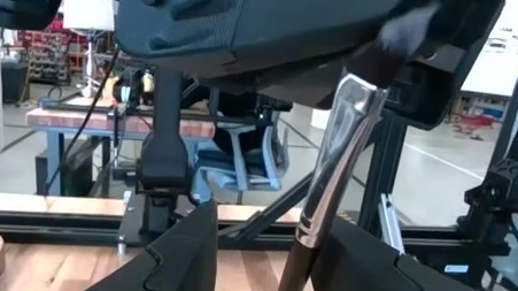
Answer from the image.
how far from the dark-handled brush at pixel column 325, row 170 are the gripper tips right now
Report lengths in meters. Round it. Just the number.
0.04
